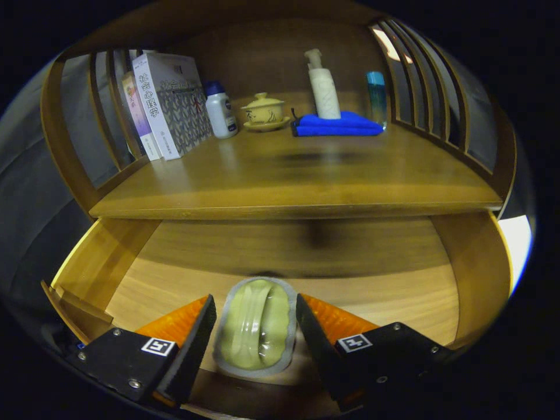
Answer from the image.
> For this image, is the wooden drawer at (387,291) less than 11 inches away from the camera? Return JSON.
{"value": true}
> I want to know how far the surface at (144,170) is from the camera. (Unit: inches) Return JSON.
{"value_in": 10.3}
> farther from camera: the surface at (348,247) or the blue bottle at (376,96)? Return JSON.
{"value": "blue bottle at (376,96)"}
